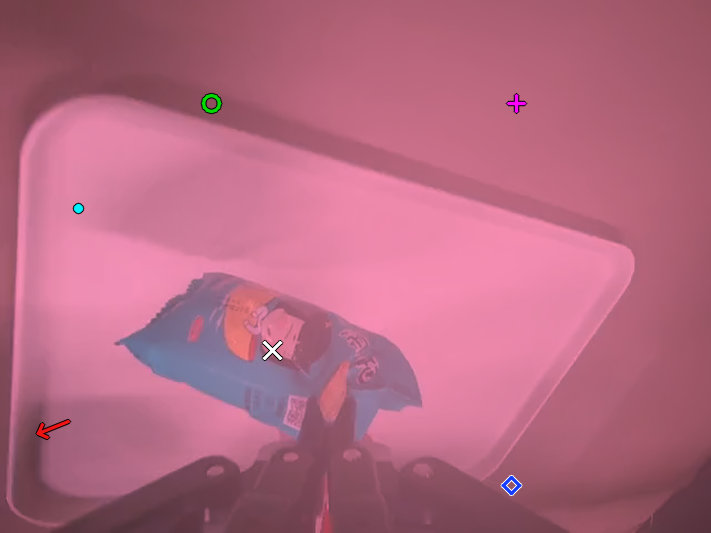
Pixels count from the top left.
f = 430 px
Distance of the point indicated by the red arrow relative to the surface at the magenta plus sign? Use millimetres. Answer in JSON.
{"value_mm": 318}
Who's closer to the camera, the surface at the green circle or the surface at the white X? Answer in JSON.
{"value": "surface at the white X"}
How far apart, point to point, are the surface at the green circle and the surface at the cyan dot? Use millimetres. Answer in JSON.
{"value_mm": 74}
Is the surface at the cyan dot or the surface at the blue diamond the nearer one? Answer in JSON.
{"value": "surface at the cyan dot"}
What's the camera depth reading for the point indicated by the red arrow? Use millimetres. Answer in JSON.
{"value_mm": 238}
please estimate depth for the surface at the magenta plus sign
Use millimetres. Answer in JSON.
{"value_mm": 228}
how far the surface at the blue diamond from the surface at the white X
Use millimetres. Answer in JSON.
{"value_mm": 421}
